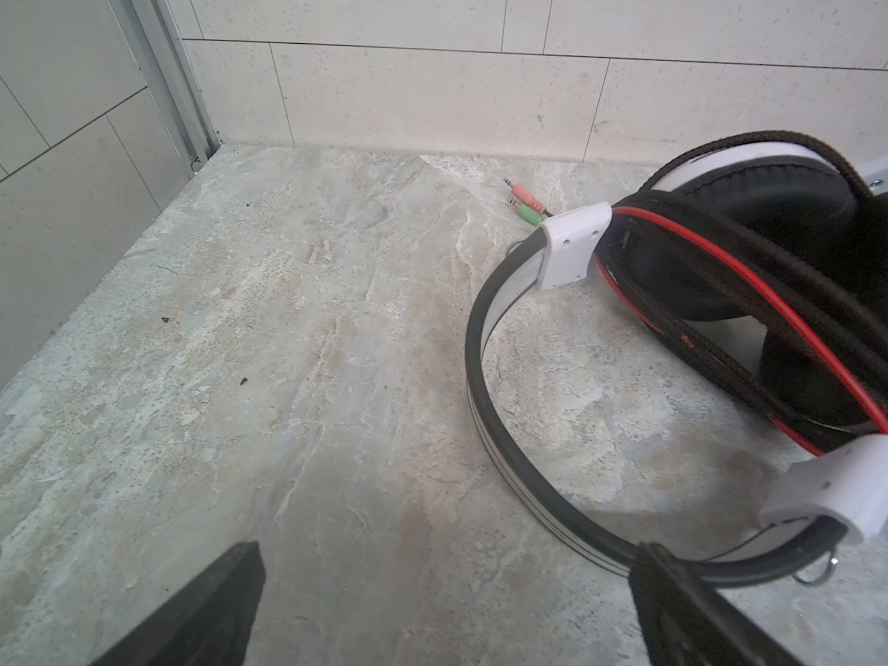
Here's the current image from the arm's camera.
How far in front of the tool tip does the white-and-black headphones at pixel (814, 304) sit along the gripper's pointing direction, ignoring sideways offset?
7.7 cm
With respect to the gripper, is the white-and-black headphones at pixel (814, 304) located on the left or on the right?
right
